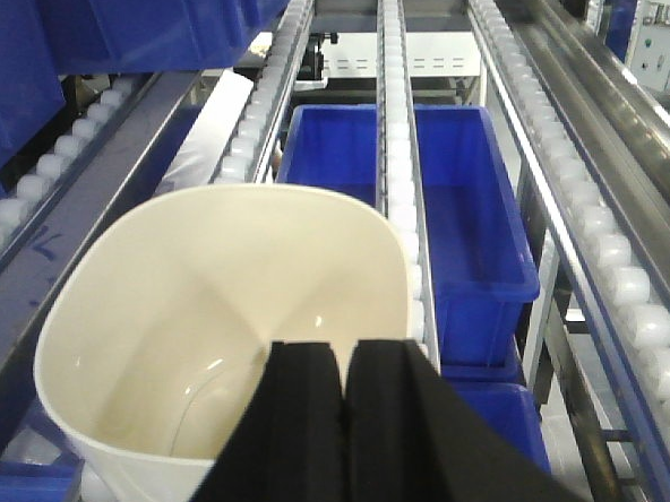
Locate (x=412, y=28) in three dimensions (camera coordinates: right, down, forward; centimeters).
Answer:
(13.5, -38.8, 96.9)

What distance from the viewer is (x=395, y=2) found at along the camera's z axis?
2.942 ft

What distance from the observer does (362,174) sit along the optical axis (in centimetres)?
108.8

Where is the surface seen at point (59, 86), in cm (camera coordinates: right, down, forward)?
(-28.6, -17.1, 58.7)

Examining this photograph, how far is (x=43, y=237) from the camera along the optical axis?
0.384m

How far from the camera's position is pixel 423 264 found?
0.405m

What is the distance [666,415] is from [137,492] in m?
0.270

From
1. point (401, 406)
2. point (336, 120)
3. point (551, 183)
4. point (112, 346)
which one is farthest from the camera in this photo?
point (336, 120)

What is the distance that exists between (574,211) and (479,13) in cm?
51.4

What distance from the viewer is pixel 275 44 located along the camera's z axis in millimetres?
747

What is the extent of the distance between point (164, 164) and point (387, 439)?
1.554ft

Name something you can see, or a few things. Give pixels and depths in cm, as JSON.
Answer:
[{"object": "white bin", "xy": [208, 316], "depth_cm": 28.6}]

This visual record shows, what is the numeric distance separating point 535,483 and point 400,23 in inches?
33.61

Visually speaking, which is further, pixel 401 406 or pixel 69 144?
pixel 69 144

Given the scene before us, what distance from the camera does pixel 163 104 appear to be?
0.546 metres

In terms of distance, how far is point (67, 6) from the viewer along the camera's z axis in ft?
1.835

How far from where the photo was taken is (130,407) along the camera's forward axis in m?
0.247

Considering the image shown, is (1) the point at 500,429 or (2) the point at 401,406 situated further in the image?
(1) the point at 500,429
